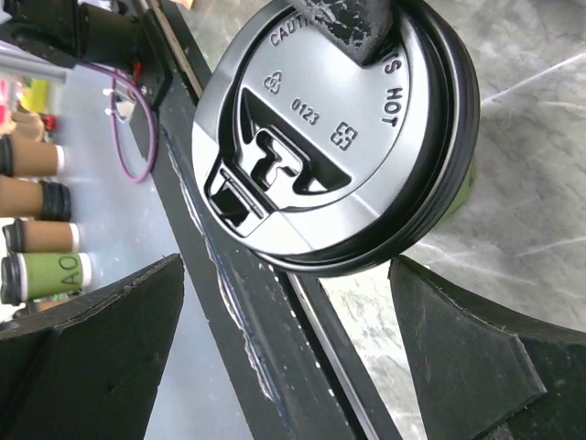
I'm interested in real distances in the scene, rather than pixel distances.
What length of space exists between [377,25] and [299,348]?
0.242 m

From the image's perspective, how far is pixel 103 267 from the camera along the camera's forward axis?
0.585m

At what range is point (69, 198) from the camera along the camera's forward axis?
0.704 m

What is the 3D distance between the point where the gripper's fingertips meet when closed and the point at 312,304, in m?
0.131

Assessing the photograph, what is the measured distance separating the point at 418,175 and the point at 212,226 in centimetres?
28.9

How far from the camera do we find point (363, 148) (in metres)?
0.092

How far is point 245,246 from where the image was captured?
0.382 ft

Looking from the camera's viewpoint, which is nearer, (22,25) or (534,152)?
(534,152)

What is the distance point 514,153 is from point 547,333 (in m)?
0.127

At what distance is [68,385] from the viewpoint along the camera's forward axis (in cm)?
7.6

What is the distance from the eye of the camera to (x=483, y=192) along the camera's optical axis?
0.596ft

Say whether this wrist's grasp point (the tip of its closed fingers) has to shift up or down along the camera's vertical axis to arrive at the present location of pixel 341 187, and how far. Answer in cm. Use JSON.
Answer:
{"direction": "up", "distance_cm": 2.6}

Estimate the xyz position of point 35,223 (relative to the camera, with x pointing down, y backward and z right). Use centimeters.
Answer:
(1.0, -64.5, -47.9)

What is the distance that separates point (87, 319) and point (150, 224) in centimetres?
39.0

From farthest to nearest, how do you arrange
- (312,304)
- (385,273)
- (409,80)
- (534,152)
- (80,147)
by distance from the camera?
(80,147), (312,304), (385,273), (534,152), (409,80)

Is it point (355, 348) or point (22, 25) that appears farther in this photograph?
point (22, 25)

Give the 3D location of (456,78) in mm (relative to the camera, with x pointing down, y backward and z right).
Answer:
(-33, -86, 38)

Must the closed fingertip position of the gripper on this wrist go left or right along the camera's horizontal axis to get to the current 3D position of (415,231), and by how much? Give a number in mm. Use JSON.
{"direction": "right", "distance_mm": 35}

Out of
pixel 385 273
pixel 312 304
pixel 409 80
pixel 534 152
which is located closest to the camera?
pixel 409 80

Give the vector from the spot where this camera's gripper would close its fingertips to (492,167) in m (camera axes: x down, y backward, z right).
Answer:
(-0.044, -0.029, 0.101)

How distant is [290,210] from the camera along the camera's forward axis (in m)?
0.104

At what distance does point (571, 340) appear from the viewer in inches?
2.37

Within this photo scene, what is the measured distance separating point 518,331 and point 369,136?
2.15 inches

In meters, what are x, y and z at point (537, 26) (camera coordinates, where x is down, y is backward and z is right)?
(-0.088, -0.163, 0.109)

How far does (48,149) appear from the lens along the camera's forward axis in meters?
0.727

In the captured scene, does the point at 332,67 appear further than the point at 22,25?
No

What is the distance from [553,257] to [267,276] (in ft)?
0.656
